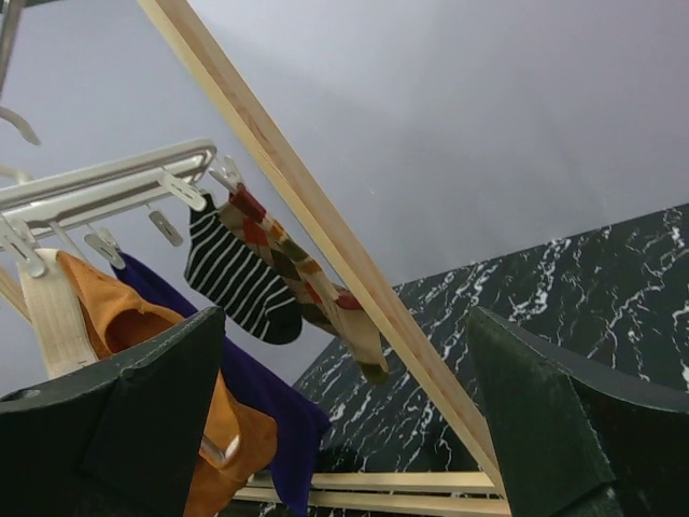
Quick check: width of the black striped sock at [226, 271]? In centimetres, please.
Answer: 7.1 centimetres
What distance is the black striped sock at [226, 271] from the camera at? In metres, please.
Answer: 0.458 metres
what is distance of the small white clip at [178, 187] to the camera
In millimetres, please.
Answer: 447 millimetres
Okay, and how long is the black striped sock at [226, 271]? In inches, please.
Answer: 6.5 inches
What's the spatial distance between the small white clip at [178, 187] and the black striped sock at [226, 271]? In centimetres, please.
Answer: 10.3 centimetres
